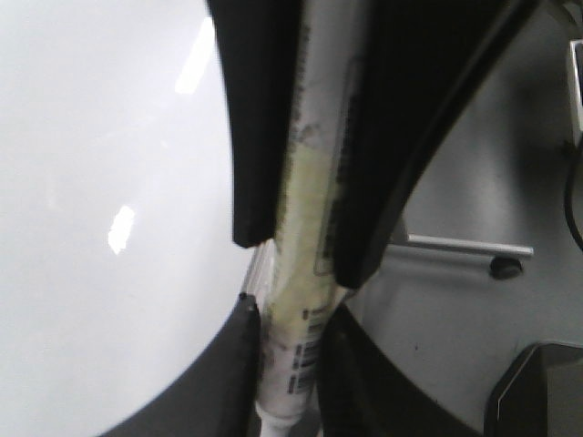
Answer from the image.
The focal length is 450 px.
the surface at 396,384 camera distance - 0.08 metres
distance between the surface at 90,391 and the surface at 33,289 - 0.06 metres
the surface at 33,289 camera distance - 0.23 metres
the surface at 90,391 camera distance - 0.23 metres
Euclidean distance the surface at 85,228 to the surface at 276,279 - 0.20 metres
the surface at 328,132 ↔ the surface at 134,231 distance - 0.21 metres
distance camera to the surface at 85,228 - 0.25 metres
